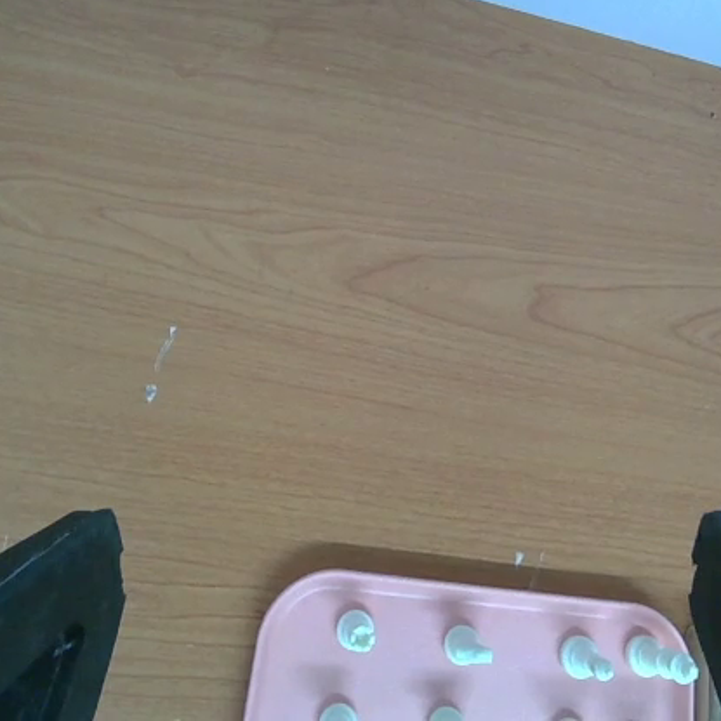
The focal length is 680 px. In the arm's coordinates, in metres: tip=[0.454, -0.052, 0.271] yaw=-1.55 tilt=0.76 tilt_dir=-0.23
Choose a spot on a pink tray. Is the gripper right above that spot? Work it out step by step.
Pink tray: pixel (303, 673)
Going straight down, the gripper lands at: (291, 526)
Gap right in the picture ≈ 0.009 m
Gap up in the picture ≈ -0.066 m
Picture right, in the arm's axes = (cos(yaw), sin(yaw)) = (cos(-1.55), sin(-1.55)) = (0.021, -1.000)
Picture up, in the arm's axes = (-sin(yaw), cos(yaw)) = (1.000, 0.021)
Move = gap right × picture right + gap up × picture up = 0.009 × (0.021, -1.000) + (-0.066) × (1.000, 0.021) = (-0.066, -0.010) m
New position = tip + move = (0.454, -0.052) + (-0.066, -0.010) = (0.388, -0.062) m
Length of the move = √((-0.066)² + (-0.010)²) = 0.067 m
Lined up (within 0.02 m)? 0.067 ≥ 0.02, so no
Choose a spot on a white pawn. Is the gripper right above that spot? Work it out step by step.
White pawn: pixel (581, 659)
Going straight down, the gripper lands at: (291, 526)
Gap right in the picture ≈ 0.145 m
Gap up in the picture ≈ -0.064 m
Picture right, in the arm's axes = (cos(yaw), sin(yaw)) = (cos(-1.55), sin(-1.55)) = (0.021, -1.000)
Picture up, in the arm's axes = (-sin(yaw), cos(yaw)) = (1.000, 0.021)
Move = gap right × picture right + gap up × picture up = 0.145 × (0.021, -1.000) + (-0.064) × (1.000, 0.021) = (-0.061, -0.146) m
New position = tip + move = (0.454, -0.052) + (-0.061, -0.146) = (0.393, -0.198) m
Length of the move = √((-0.061)² + (-0.146)²) = 0.158 m
Lined up (within 0.02 m)? 0.158 ≥ 0.02, so no
